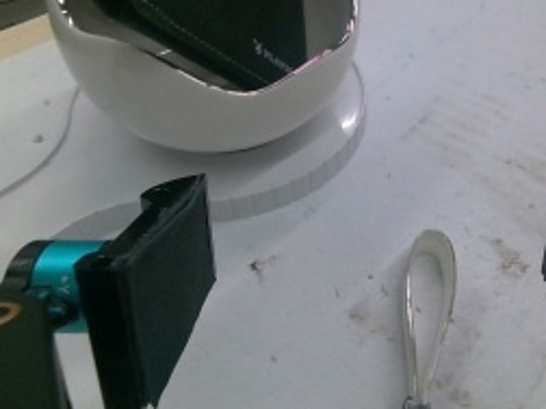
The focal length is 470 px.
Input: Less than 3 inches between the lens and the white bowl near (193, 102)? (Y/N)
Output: N
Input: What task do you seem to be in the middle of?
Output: I seem to be putting things into or taking them out of a white bowl, though I can't tell which.
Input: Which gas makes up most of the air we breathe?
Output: nitrogen
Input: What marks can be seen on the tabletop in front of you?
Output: brownish smudges and specks
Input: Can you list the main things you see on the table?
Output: white bowl, black wallet-like item, silver loop-shaped object
